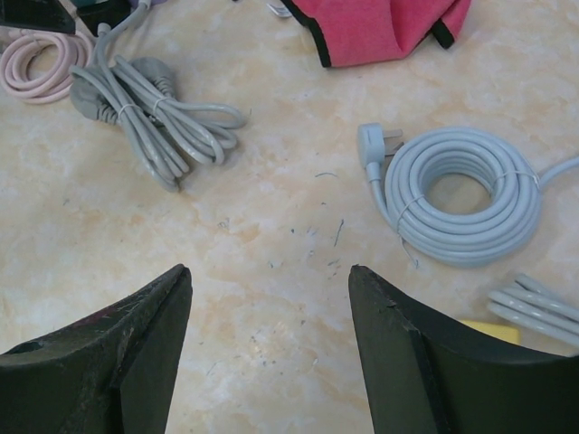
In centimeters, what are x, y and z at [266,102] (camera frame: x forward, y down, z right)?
(38.7, -11.3, -2.3)

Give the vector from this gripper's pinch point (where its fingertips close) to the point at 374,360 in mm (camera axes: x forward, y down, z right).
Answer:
(-36, 20, 31)

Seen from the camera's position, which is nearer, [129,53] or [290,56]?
[290,56]

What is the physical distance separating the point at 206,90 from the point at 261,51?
7.1 centimetres

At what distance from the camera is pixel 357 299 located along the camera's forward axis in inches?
5.27

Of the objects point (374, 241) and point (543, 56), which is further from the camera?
point (543, 56)

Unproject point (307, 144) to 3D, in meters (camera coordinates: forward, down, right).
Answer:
(0.363, -0.067, 0.016)

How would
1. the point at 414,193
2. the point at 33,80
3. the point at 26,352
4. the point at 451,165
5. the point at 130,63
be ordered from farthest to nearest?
the point at 33,80, the point at 130,63, the point at 451,165, the point at 414,193, the point at 26,352

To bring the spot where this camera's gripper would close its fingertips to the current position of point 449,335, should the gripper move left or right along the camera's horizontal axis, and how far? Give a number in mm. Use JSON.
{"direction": "right", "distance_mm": 40}

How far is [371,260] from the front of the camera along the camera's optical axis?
0.315 m

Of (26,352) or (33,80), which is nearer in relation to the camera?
(26,352)

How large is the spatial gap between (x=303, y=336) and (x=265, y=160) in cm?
16.1

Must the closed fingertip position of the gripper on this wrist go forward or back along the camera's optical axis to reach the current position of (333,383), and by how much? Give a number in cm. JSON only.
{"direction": "forward", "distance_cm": 13.9}

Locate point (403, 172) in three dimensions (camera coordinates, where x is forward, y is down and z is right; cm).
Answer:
(29.4, -3.3, 8.5)

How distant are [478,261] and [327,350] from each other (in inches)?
5.00

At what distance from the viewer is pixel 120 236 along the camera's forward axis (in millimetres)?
362

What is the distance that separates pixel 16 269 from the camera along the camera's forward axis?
0.368 m

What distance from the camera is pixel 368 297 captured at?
120 millimetres

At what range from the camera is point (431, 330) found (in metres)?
0.085

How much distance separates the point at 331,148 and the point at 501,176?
0.140m

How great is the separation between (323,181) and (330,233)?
0.049 meters

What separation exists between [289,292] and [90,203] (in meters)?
0.220

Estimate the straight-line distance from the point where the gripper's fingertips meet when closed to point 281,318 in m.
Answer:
0.172

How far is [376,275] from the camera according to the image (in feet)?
0.419

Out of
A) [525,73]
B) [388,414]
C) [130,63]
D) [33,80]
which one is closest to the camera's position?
[388,414]

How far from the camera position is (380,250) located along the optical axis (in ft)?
1.040

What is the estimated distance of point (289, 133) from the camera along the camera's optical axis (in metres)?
0.370
